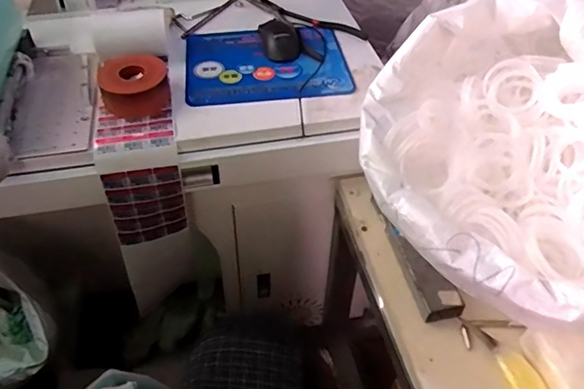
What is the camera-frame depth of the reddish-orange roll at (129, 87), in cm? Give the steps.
Edges: (98, 86), (169, 86)
Real span across the view ≈ 10.6 cm
Span in the image = 169 − 98 = 71 px
Focal length ≈ 490 px
Depth = focal length × real span / span in the image = 490 × 10.6 / 71 = 73.2 cm
